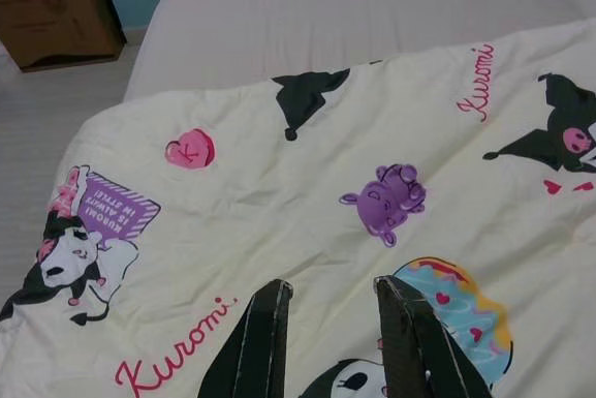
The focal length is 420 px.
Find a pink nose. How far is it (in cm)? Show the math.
Position in the image: (574, 139)
Endpoints: (565, 130), (585, 150)
Span in the image = √((585 - 565)² + (150 - 130)²) = 28 px
Physical span ≈ 3.6 cm
Depth = focal length · physical span / span in the image = 420 · 3.6 / 28 = 54.0 cm
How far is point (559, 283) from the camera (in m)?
0.421
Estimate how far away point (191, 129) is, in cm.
59.3
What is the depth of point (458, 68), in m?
0.622
